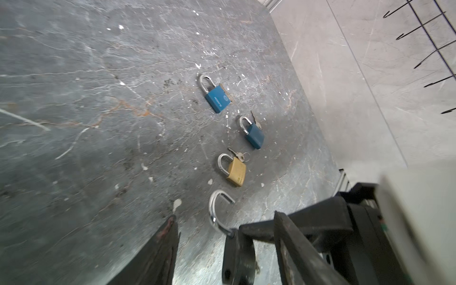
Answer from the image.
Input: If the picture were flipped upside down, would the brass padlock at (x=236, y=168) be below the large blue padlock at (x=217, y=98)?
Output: no
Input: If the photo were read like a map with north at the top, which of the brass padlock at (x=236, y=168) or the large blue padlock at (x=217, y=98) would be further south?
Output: the brass padlock
